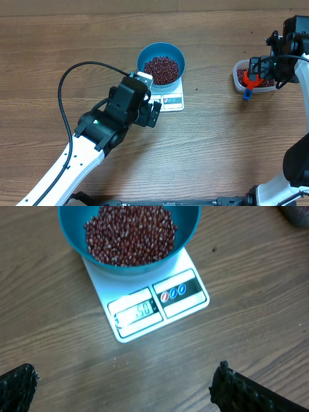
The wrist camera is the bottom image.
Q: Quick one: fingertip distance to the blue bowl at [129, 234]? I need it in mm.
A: About 216 millimeters.
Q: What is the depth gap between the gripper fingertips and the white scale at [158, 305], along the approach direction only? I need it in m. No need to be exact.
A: About 0.18 meters.
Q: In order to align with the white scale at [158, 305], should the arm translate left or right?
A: Right.
